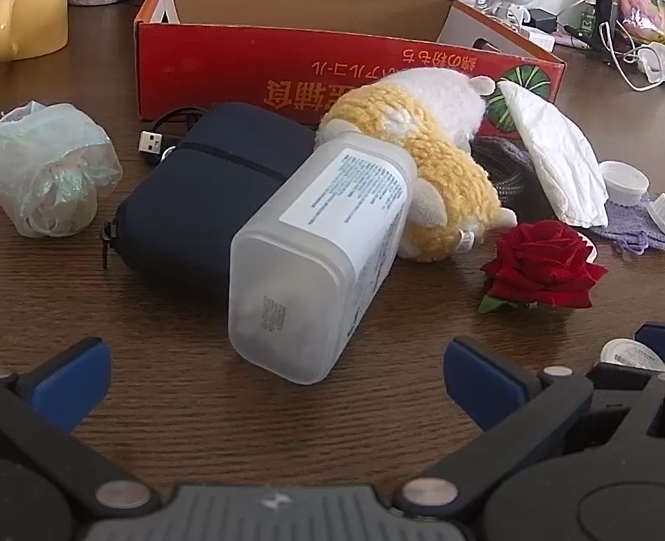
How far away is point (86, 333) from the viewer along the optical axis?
0.624 ft

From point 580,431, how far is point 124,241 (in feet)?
0.571

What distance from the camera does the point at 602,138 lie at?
45.6 centimetres

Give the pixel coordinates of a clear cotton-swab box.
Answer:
[324,257]

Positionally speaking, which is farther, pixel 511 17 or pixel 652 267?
pixel 511 17

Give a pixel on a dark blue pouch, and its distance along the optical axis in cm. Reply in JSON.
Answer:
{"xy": [212, 186], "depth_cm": 22.4}

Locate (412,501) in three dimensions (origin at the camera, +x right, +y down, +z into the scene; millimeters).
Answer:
(11, 30, 63)

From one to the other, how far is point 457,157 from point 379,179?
0.068 meters

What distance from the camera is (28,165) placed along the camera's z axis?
197mm

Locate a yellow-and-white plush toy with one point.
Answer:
(422,158)

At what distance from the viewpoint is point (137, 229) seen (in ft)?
0.647

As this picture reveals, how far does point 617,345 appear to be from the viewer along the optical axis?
21.6 cm

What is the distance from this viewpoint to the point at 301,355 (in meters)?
0.178

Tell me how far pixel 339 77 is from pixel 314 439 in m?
0.252

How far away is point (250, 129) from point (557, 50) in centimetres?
71.9

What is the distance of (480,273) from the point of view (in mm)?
259

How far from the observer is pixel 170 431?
0.166 m

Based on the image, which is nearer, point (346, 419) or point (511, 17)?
point (346, 419)

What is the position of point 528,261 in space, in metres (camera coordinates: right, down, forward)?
(0.090, -0.003, 0.228)

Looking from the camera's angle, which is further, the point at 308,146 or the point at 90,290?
the point at 308,146
